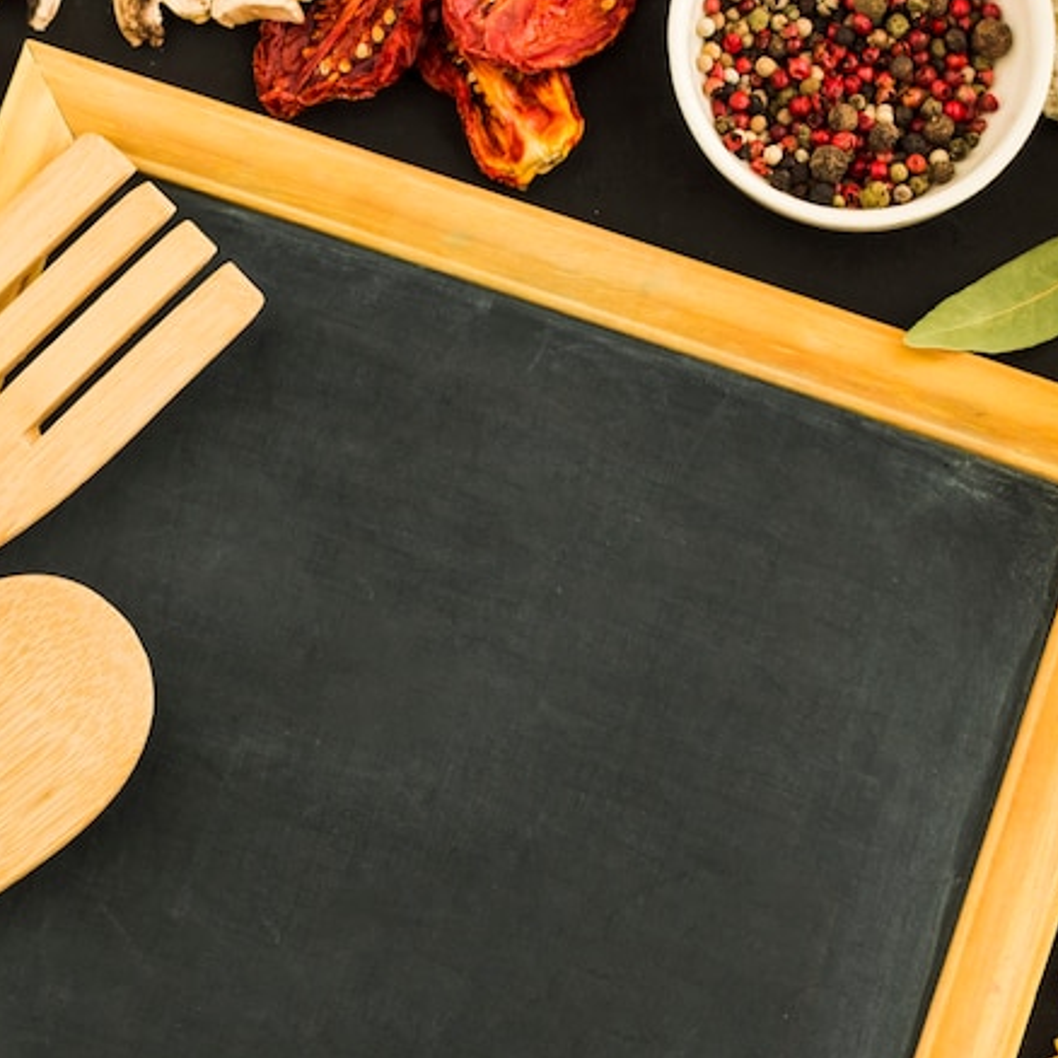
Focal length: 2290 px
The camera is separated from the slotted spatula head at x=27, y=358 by 565mm.
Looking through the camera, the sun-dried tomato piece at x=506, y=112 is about 564mm away.
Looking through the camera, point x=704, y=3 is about 562mm away.
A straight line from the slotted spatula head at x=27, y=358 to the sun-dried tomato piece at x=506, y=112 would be 132mm long.
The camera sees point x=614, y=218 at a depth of 579mm.
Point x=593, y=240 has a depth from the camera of 558mm.
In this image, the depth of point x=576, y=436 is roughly 560mm.
